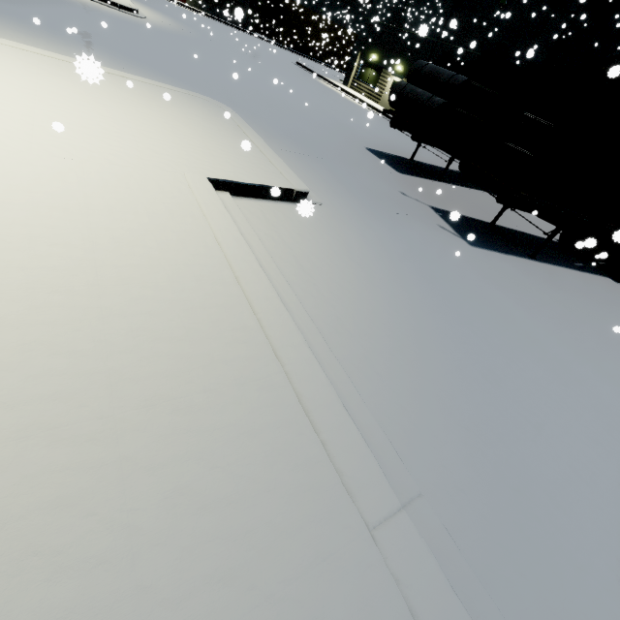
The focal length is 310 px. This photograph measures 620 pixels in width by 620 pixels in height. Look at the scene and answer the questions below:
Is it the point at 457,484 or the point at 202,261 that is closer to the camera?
the point at 457,484

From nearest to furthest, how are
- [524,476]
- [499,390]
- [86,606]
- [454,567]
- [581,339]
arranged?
[86,606], [454,567], [524,476], [499,390], [581,339]

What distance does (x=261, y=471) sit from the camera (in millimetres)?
2020

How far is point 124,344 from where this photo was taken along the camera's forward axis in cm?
235

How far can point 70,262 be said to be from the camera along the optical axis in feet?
8.98

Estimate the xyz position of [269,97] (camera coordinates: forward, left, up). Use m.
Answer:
(13.36, 1.73, 9.16)

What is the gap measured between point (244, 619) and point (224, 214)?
395cm

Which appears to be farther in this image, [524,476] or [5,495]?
[524,476]

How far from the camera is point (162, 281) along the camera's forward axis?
9.67ft

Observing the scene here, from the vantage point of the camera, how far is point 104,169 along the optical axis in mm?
4055

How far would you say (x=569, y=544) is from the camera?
2.69 m

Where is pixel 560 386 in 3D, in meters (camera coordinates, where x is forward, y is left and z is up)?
(4.51, -3.64, -1.11)

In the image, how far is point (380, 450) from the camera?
2.65 m

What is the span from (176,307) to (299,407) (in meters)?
1.40

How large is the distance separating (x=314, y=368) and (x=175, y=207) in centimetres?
281

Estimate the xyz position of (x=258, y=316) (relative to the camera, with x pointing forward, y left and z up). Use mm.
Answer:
(3023, 505, -61)

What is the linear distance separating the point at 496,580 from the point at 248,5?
57.7 m

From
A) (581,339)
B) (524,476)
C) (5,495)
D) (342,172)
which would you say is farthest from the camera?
(342,172)

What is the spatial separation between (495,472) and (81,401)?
355 centimetres

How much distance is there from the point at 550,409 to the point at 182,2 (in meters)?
54.7

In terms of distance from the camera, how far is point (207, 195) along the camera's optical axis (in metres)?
4.41

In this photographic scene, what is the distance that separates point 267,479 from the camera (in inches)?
78.7

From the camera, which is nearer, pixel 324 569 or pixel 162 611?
pixel 162 611
